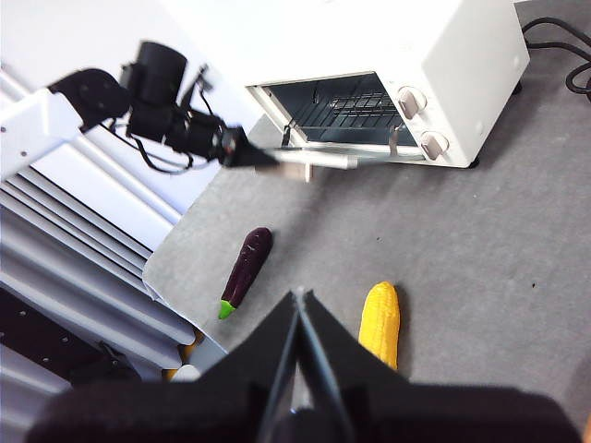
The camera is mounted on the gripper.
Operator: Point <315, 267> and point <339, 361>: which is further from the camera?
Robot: Farther: point <315, 267>
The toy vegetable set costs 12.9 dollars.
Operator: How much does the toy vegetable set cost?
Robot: The toy vegetable set costs 12.9 dollars.
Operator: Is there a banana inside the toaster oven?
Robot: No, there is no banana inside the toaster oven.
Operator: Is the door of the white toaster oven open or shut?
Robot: The toaster oven door is open.
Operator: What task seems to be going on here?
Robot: A robot arm seems to be opening or closing the door of a toaster oven.
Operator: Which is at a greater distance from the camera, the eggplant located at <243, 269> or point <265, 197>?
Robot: I'd go with point <265, 197>.
